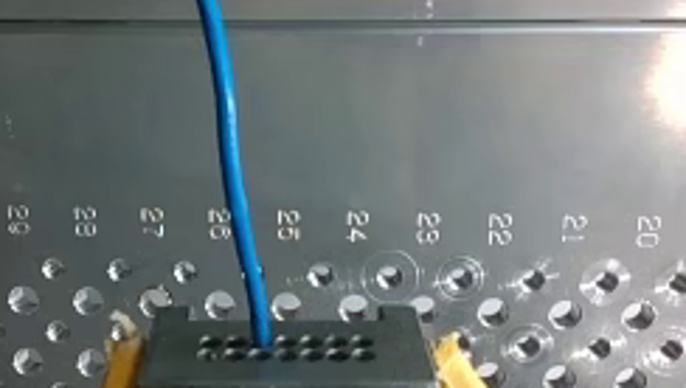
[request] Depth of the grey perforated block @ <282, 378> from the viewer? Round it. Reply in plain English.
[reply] From the lens, the grey perforated block @ <282, 378> is about 11 cm away.
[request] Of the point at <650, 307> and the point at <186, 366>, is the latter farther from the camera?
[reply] No.
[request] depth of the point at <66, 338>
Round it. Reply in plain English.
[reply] Measured from the camera, the point at <66, 338> is 25 cm away.
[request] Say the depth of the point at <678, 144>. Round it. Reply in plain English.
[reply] The picture puts the point at <678, 144> at a depth of 24 cm.
